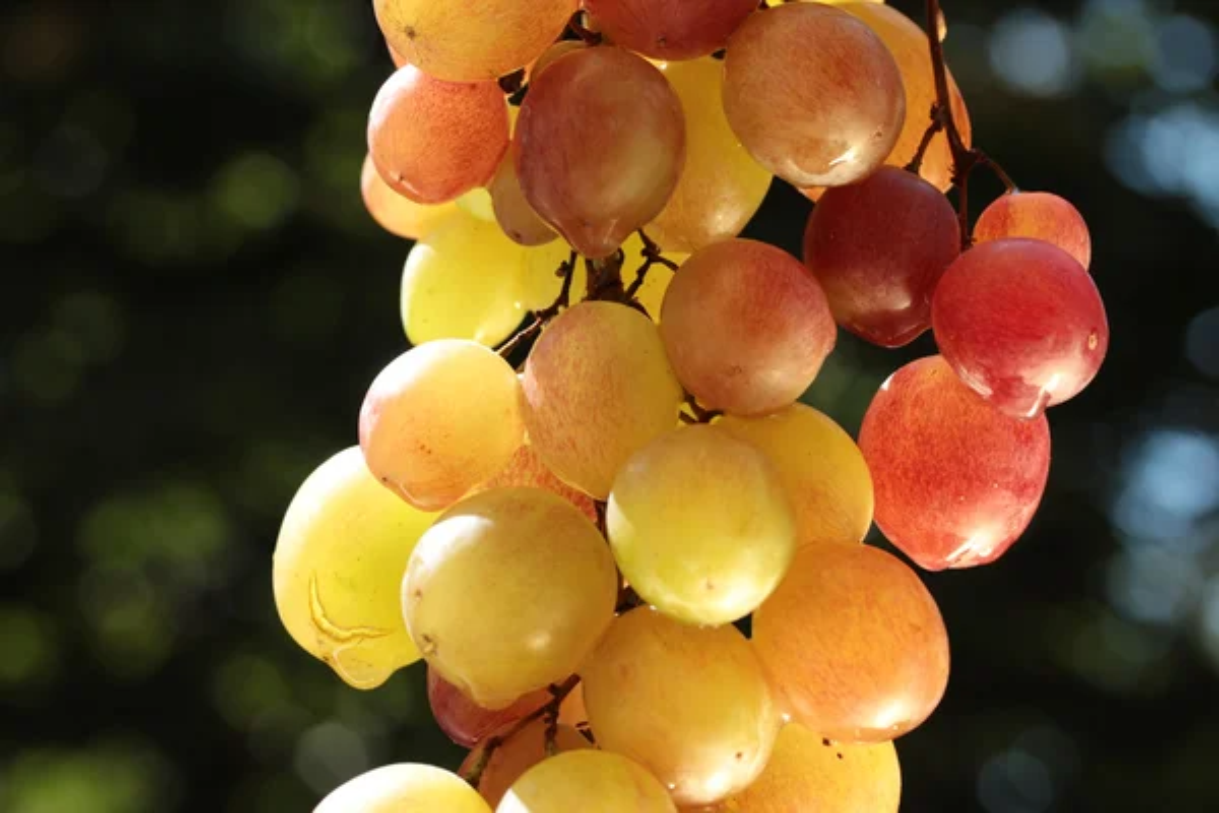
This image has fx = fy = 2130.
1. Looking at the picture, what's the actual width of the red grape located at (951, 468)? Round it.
~2 centimetres
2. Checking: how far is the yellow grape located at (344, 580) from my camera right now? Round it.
~22 centimetres
